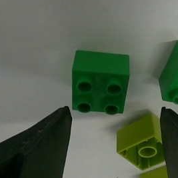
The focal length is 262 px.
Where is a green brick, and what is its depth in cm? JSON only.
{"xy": [102, 81], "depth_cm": 14.3}
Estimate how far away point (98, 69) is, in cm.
14.1
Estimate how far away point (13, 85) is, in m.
0.17
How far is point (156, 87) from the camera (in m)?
0.17
